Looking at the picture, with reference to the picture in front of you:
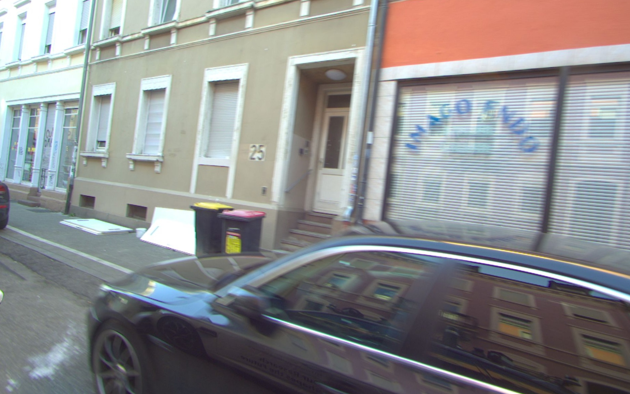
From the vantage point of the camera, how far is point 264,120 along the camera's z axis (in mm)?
6819

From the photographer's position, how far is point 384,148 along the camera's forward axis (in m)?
5.47

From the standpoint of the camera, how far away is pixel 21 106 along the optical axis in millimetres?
13248

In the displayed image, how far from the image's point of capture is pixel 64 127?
12.0 metres

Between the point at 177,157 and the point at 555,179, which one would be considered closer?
the point at 555,179

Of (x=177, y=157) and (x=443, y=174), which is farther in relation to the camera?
(x=177, y=157)

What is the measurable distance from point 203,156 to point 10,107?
12259mm

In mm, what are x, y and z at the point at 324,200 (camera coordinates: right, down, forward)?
(194, 83, 7296)

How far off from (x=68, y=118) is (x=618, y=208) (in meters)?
15.0

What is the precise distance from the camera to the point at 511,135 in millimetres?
4699

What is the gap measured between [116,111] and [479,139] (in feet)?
31.3

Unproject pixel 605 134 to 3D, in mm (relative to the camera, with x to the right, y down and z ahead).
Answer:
(3634, -746, 4191)

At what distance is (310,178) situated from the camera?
7.26 meters

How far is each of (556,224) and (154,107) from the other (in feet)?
30.1

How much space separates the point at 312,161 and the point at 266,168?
1062mm

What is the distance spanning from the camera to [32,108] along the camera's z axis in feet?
43.6

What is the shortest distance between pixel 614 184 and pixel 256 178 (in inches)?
218

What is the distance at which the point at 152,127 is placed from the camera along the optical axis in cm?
909

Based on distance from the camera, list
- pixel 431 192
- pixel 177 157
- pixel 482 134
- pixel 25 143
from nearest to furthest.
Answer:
pixel 482 134, pixel 431 192, pixel 177 157, pixel 25 143

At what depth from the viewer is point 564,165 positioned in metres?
4.35

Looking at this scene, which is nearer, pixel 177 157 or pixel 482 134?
pixel 482 134

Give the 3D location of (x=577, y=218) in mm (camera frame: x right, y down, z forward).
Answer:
(3345, 270, 4244)

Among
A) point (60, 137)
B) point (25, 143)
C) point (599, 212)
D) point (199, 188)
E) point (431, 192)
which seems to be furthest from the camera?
point (25, 143)
